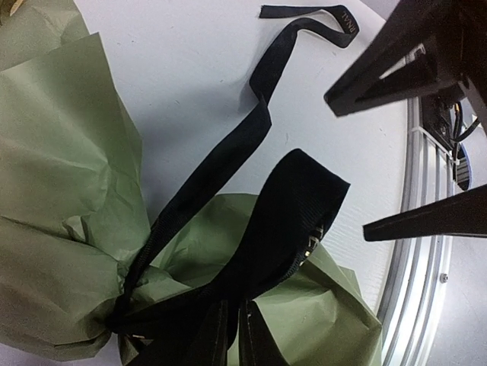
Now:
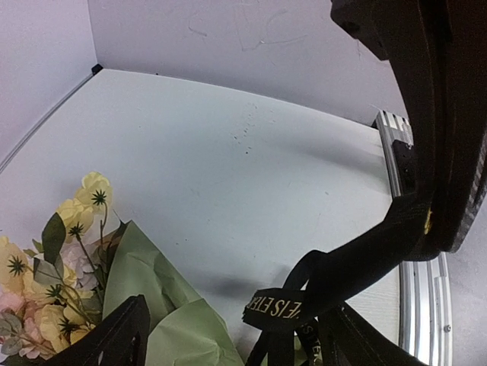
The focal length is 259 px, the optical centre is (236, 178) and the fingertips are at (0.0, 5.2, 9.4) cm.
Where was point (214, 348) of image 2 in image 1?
[101, 167]
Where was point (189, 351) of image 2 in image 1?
[44, 146]
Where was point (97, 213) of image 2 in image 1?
out of view
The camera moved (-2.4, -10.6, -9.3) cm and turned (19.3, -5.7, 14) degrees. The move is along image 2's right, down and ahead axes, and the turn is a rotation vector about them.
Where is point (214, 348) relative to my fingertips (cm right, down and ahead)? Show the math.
Same point in image 1: (101, 167)
Lens distortion: large, but it has little effect on this depth
Without the rotation = (101, 167) rotated by (-19.3, 5.7, -14) degrees = (137, 286)
Disparity in x = 137 − 214 = -77 px
Pixels from centre = 137 − 236 = -99 px
Depth = (focal length × move right − pixels from centre × move ahead) / disparity = (259 × (-2.4) − (-99) × (-9.3)) / (-77) = (-621.6 − 920.7) / (-77) = -1542.3 / (-77) = 20.0 cm
Right of the camera ≈ -2.0 cm
Down from the camera ≈ 15.4 cm
Offset = (right, down, depth) − fingertips = (-2.0, 15.4, 20.0) − (0.0, 5.2, 9.4) = (-2.0, 10.2, 10.6) cm
Between the fingers? no
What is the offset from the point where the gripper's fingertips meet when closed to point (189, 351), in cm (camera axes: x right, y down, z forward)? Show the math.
Same point in image 1: (44, 146)
Lens distortion: too large to triangulate
Estimated depth ≈ 17.0 cm
Right of the camera ≈ -3.7 cm
Down from the camera ≈ 13.6 cm
Offset = (right, down, depth) − fingertips = (-3.7, 13.6, 17.0) − (0.0, 5.2, 9.4) = (-3.7, 8.4, 7.6) cm
Between the fingers? no
